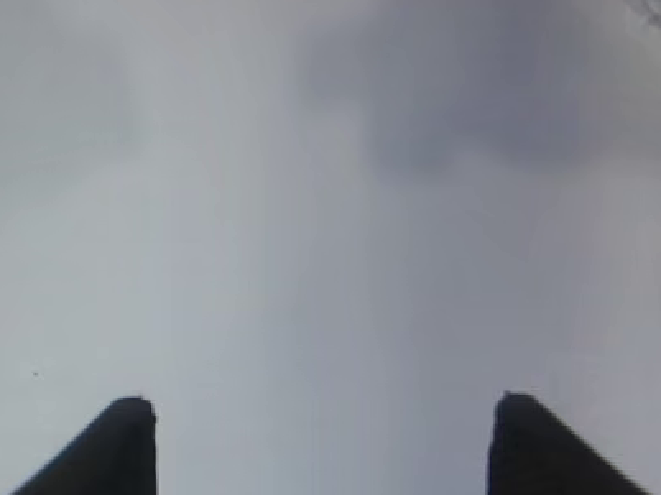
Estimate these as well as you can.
(1) What's the distance to the spot at (x=397, y=222) from the camera position?
Options: 0.049 m | 0.085 m | 0.258 m | 0.148 m
Solution: 0.258 m
(2) What's the distance to the spot at (x=602, y=481) from the camera position?
Options: 0.093 m | 0.041 m | 0.062 m
Solution: 0.093 m
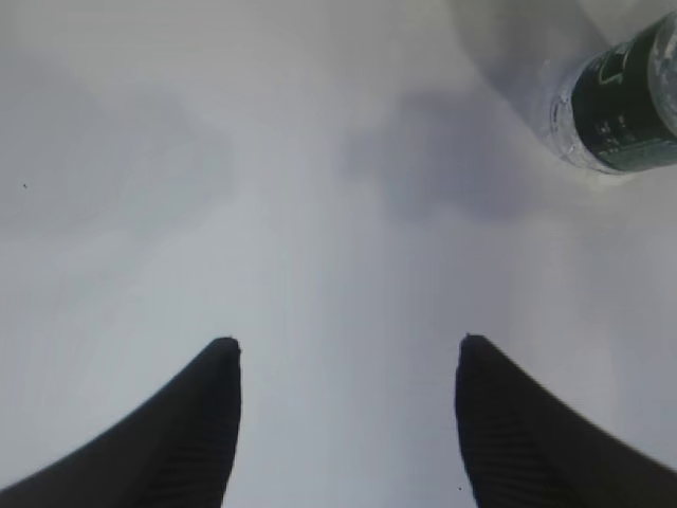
(3) What's the distance to the spot at (x=212, y=433) from the camera position?
Options: 0.097 m | 0.057 m
Solution: 0.097 m
(4) What's the distance to the spot at (x=124, y=179) from the camera position?
Options: 0.361 m | 0.744 m | 0.518 m | 0.251 m
Solution: 0.251 m
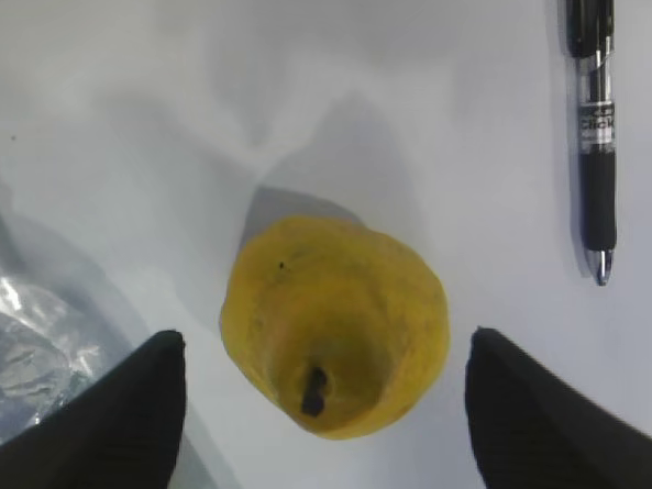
(5) What's the distance to the spot at (x=554, y=232) from the camera position?
Options: 0.075 m | 0.220 m | 0.128 m | 0.376 m
Solution: 0.220 m
(6) What's the distance to the spot at (x=166, y=290) from the camera position?
Options: 0.198 m | 0.431 m
Solution: 0.198 m
